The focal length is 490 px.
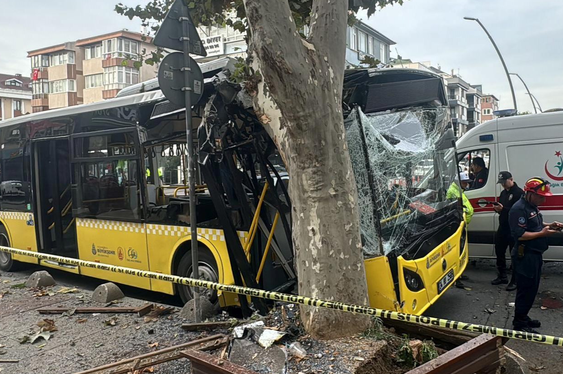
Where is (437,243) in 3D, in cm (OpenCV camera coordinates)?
(164, 59, 515)

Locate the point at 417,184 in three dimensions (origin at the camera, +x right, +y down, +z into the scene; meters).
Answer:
(1.49, -0.03, 5.32)

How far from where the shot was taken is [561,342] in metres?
2.89

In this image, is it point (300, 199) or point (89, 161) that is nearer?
point (300, 199)

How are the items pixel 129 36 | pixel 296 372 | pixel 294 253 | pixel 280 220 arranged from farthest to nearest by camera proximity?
pixel 129 36
pixel 280 220
pixel 294 253
pixel 296 372

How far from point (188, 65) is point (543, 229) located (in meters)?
4.02

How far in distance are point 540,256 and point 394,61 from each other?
314 centimetres

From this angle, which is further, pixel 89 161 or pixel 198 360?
pixel 89 161

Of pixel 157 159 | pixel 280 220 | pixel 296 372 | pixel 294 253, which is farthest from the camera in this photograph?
pixel 157 159

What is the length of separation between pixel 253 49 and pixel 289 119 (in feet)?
2.08

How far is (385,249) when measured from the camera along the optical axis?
4.46 m

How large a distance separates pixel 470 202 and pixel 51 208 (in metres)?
7.04

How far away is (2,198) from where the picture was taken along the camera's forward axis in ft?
30.9

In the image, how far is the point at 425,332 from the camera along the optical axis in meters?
4.02

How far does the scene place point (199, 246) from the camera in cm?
590

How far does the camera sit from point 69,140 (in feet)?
24.6

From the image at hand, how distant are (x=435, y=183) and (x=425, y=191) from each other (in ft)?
1.03

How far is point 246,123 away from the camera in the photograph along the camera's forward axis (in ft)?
16.2

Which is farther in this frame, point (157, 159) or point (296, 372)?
point (157, 159)

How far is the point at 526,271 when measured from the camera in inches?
202

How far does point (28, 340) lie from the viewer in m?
5.27

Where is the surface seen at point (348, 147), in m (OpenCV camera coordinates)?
(0.63, -0.37, 4.53)

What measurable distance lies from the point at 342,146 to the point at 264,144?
1.48 meters
